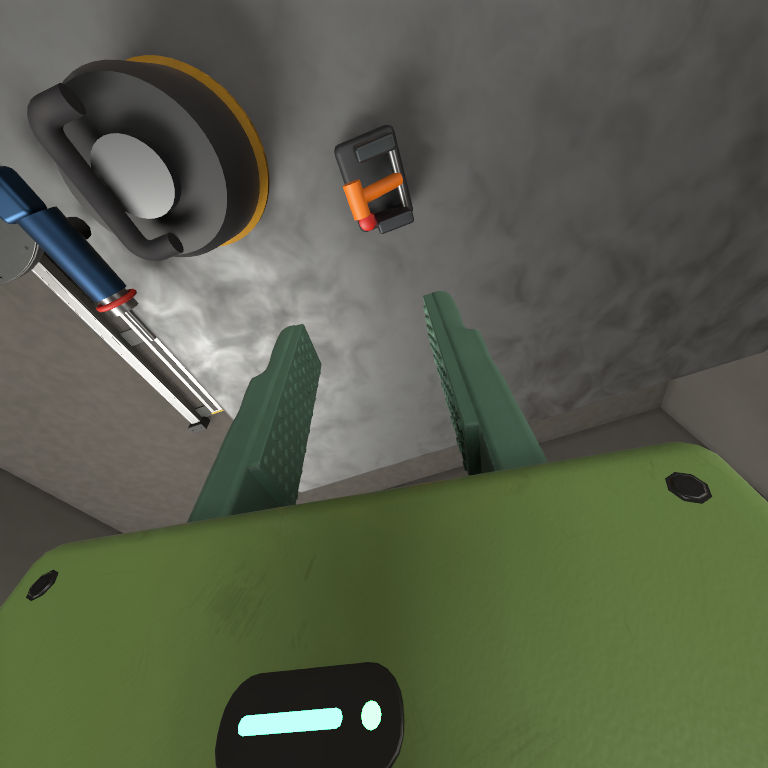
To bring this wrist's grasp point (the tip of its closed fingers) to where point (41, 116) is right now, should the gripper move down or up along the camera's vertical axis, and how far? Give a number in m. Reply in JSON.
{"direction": "up", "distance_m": 0.136}

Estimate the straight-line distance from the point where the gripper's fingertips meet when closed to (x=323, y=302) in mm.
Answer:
304

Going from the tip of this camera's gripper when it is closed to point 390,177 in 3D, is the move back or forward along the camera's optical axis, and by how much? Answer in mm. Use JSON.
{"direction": "forward", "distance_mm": 151}

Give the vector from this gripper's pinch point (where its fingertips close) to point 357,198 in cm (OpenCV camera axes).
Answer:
(-1.6, -13.3, 13.7)

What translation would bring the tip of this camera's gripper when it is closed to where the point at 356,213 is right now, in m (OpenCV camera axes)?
(-0.018, -0.125, 0.146)

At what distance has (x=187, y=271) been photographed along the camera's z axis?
383mm

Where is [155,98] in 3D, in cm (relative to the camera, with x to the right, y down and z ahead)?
(-15.6, -19.5, 22.0)

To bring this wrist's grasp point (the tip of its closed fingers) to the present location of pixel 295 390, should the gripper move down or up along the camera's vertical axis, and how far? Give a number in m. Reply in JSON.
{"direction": "down", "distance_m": 0.030}

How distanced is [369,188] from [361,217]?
2.5 centimetres

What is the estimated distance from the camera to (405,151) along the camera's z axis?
0.336m

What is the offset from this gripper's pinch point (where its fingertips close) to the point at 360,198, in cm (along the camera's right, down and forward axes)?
(-1.4, -13.4, 13.8)

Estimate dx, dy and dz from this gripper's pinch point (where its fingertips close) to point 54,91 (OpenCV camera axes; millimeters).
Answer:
(-191, -147, 50)

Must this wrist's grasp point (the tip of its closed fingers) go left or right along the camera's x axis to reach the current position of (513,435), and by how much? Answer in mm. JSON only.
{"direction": "right", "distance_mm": 33}

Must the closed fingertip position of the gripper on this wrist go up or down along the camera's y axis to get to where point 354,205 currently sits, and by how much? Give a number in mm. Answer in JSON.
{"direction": "up", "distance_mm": 130}

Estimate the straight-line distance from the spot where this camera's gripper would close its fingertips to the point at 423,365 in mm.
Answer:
375

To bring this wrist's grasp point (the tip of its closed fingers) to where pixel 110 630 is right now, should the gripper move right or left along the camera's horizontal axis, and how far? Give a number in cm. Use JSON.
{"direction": "left", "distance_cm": 3.0}

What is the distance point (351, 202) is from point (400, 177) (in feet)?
0.183

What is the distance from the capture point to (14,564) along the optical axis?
1466 mm

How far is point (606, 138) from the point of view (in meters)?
0.350
